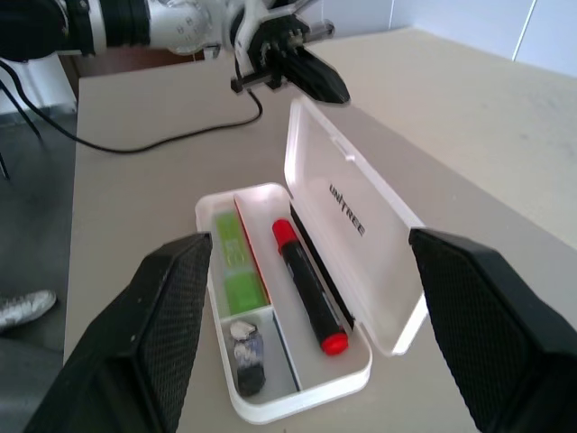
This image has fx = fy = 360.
Question: For a two-finger grasp, how wide is the marker at x=334, y=340? Use mm. Leave out the unit.
Answer: 16

Question: closer to camera: the green highlighter at x=243, y=284 or the marker at x=334, y=340?
Answer: marker

